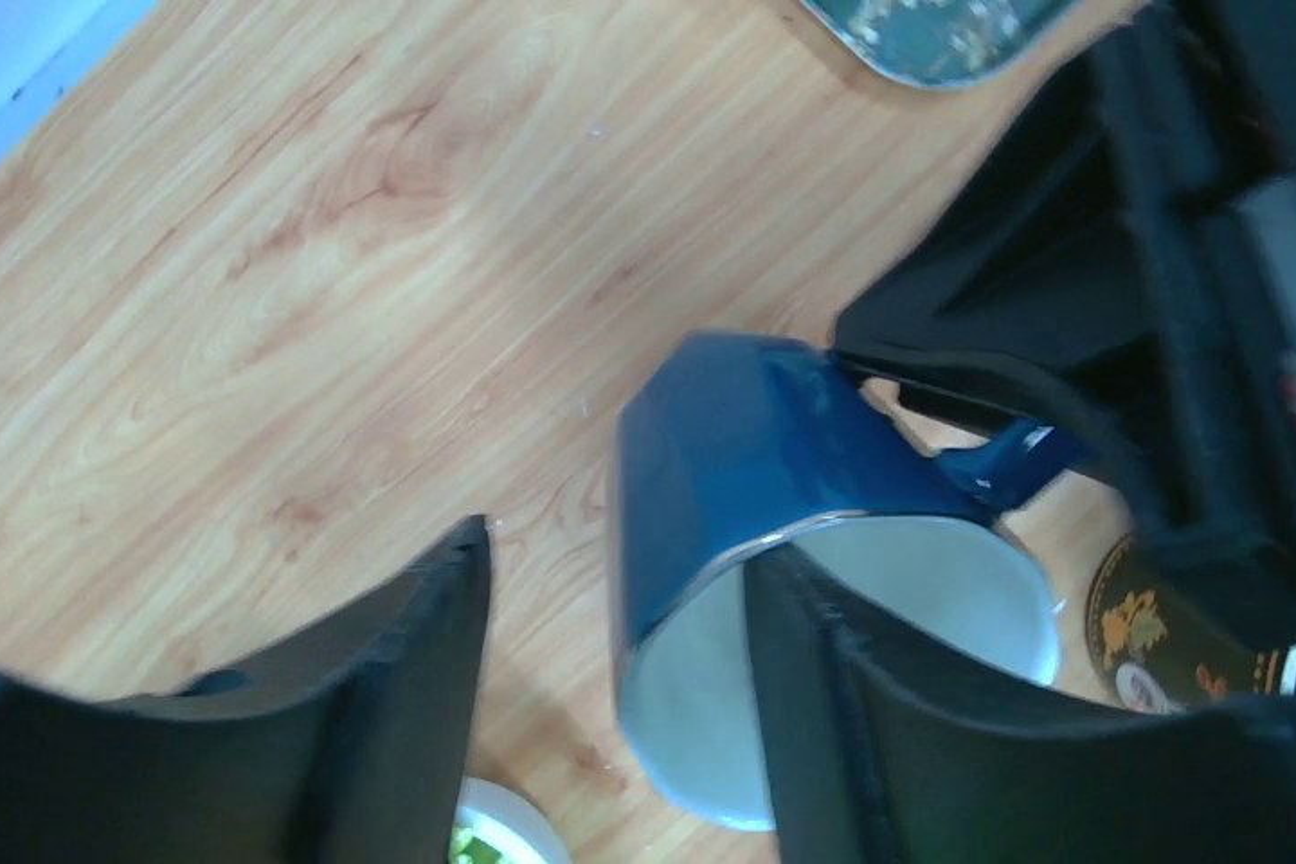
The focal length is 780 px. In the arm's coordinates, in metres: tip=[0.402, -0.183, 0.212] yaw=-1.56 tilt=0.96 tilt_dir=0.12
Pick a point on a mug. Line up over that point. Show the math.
Mug: at (765, 463)
Going straight down, the gripper lands at: (685, 507)
Gap right in the image ≈ 0.028 m
Gap up in the image ≈ 0.013 m
Image right, in the arm's axes = (cos(yaw), sin(yaw)) = (cos(-1.56), sin(-1.56)) = (0.011, -1.000)
Image up, in the arm's axes = (-sin(yaw), cos(yaw)) = (1.000, 0.011)
Move = gap right × image right + gap up × image up = 0.028 × (0.011, -1.000) + 0.013 × (1.000, 0.011) = (0.013, -0.028) m
Target = tip + move = (0.402, -0.183) + (0.013, -0.028) = (0.415, -0.211) m
Distance to move = √(0.013² + (-0.028)²) = 0.031 m
Already lined up (within 0.02 m)? 0.031 ≥ 0.02, so no
